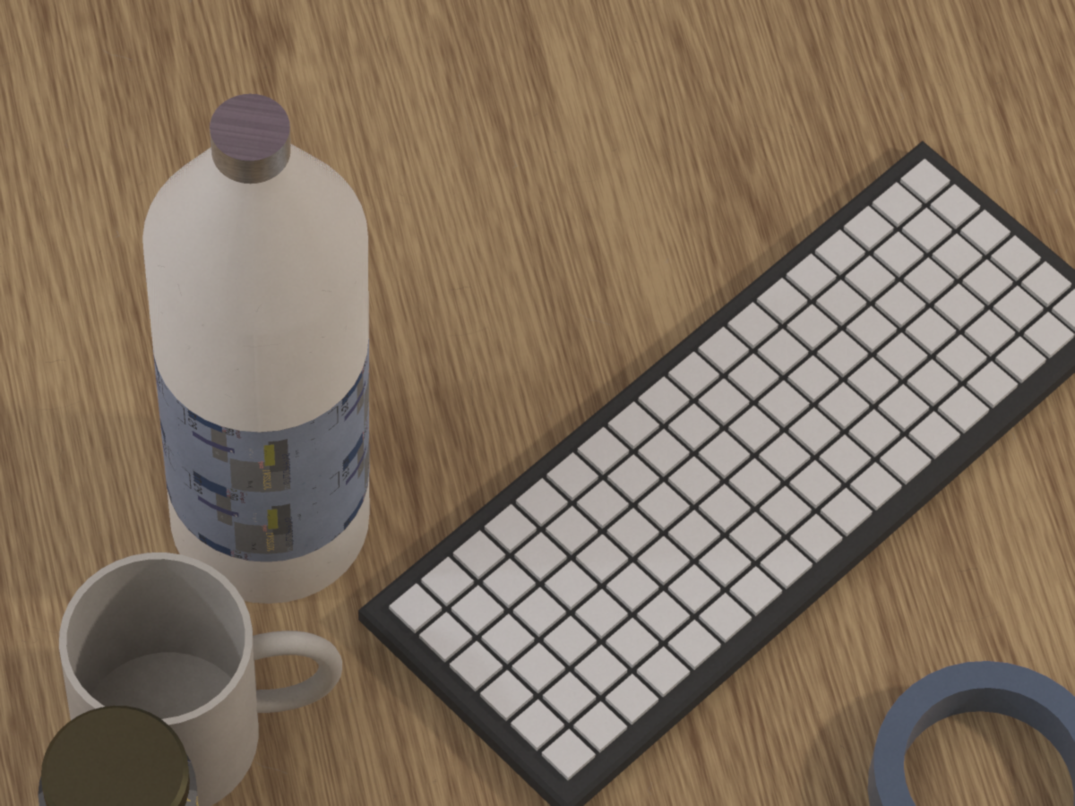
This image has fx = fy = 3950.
the bottle seen at (262, 356) observed depth = 1.54 metres
distance between the spot at (143, 178) and the bottle seen at (262, 356) = 0.31 metres
depth reading for the spot at (734, 576) = 1.72 metres
the mug seen at (183, 659) observed depth = 1.71 metres
range the keyboard seen at (735, 479) to the mug seen at (183, 659) = 0.26 metres
the spot at (397, 714) distance to camera = 1.70 metres
